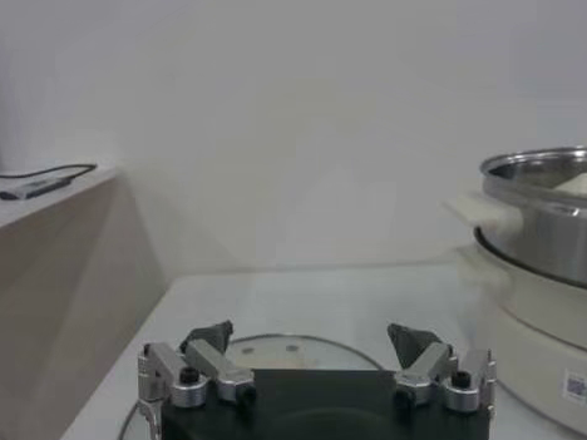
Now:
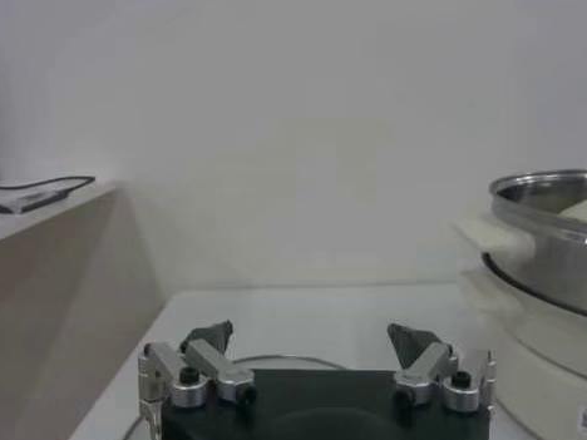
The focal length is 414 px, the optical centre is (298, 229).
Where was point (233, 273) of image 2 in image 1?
[234, 258]
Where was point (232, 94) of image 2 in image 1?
[229, 80]
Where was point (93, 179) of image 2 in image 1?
[95, 167]
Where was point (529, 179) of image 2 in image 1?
[521, 158]
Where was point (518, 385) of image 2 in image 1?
[508, 355]
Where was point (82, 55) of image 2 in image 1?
[80, 44]
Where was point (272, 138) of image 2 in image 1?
[269, 123]
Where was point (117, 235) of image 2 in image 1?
[119, 221]
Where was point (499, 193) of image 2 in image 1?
[491, 172]
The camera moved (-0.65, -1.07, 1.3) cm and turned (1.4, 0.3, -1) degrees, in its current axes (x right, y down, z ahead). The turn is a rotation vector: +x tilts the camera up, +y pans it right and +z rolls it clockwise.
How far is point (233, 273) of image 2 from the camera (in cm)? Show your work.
In image 1: (234, 258)
Lens distortion: small
Without the rotation = (234, 258) rotated by (-1.4, -0.3, 1) degrees = (231, 267)
Parallax in y = 267 - 273 = -6 px, too small to triangulate
Depth ≈ 72.9 cm
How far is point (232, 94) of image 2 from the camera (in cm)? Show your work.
In image 1: (229, 80)
Lens distortion: small
Without the rotation = (229, 80) rotated by (-1.4, -0.3, 1) degrees = (230, 90)
Parallax in y = 90 - 94 = -4 px, too small to triangulate
Depth ≈ 65.2 cm
